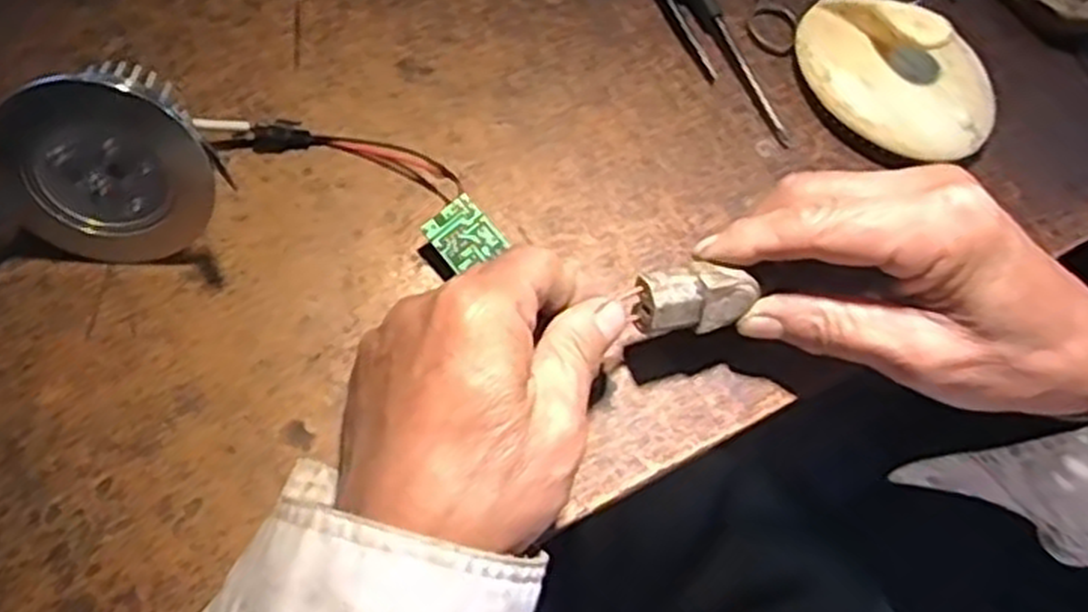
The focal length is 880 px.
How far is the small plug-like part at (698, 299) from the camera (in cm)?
32.6
